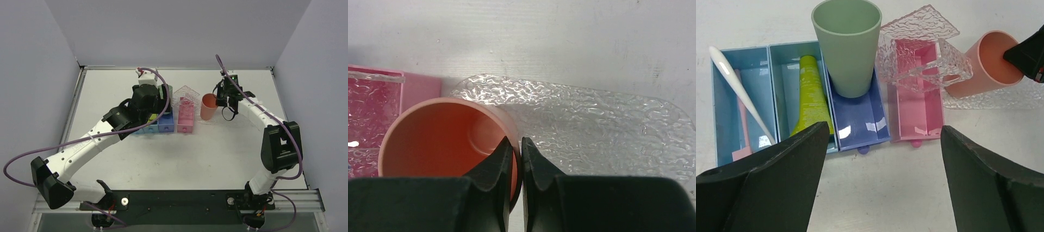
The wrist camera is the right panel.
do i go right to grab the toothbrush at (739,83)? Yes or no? No.
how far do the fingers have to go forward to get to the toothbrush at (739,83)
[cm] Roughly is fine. 15
